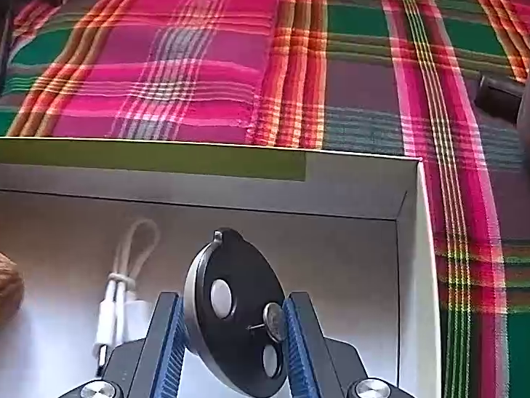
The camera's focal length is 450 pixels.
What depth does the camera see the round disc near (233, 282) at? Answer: The depth is 11.5 cm.
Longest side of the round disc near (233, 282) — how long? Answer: close to 4.3 cm
